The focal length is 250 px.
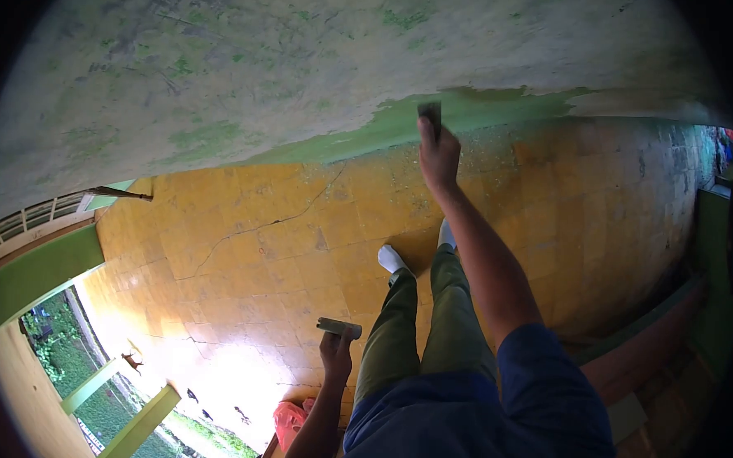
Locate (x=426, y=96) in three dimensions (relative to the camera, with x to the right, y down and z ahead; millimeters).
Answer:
(100, -219, 370)

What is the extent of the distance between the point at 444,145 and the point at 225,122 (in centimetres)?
31.4

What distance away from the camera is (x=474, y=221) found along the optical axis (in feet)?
1.16

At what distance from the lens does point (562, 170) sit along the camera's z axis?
934 mm

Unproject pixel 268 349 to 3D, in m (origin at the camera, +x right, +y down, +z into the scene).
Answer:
(-0.694, 0.852, 1.545)

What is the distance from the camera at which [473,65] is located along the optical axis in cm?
25.1

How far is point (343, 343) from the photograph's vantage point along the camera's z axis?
1.522 ft

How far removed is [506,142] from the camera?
98.3 cm

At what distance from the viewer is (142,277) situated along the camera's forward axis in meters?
1.65

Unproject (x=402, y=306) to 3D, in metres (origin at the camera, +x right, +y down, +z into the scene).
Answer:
(0.143, 0.303, 0.950)

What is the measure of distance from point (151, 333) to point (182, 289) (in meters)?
1.18

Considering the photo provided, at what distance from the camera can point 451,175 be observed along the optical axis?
0.39 metres

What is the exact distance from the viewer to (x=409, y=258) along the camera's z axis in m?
1.19

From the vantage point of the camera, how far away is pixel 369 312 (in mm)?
1334
